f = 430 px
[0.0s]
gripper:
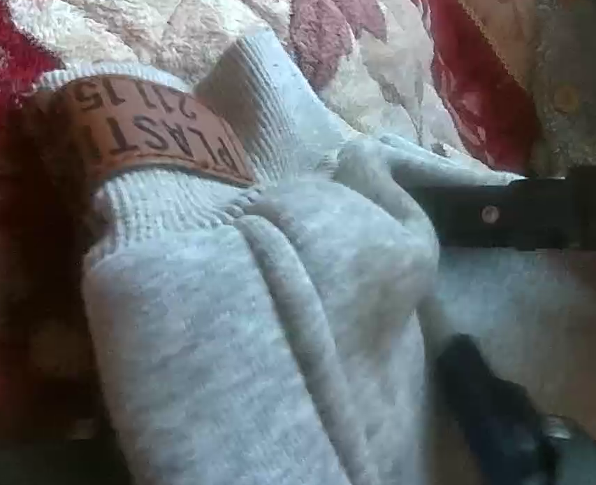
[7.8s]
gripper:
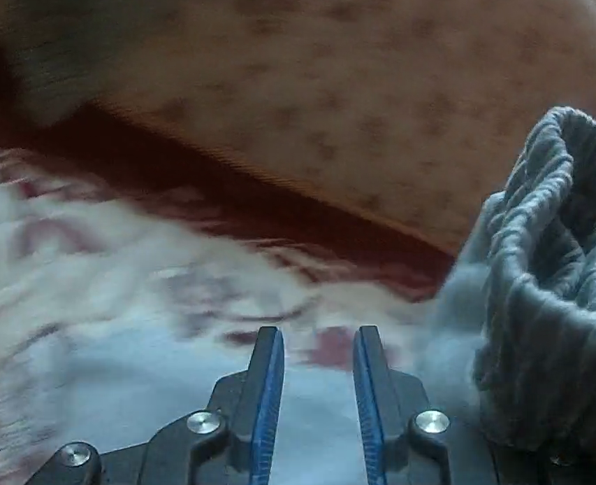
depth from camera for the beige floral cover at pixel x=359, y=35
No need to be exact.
About 45 cm.
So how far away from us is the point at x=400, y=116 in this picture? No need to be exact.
About 51 cm.
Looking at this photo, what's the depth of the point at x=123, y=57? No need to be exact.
About 36 cm.
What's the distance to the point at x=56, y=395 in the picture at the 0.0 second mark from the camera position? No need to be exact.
About 9 cm.
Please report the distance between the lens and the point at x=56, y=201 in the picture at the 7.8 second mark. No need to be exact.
About 31 cm.
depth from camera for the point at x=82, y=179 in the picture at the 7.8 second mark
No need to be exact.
About 34 cm.
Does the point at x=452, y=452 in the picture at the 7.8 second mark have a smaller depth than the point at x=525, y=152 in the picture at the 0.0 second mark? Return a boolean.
True
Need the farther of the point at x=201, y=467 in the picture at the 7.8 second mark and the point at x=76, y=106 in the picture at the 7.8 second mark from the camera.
The point at x=76, y=106 in the picture at the 7.8 second mark.
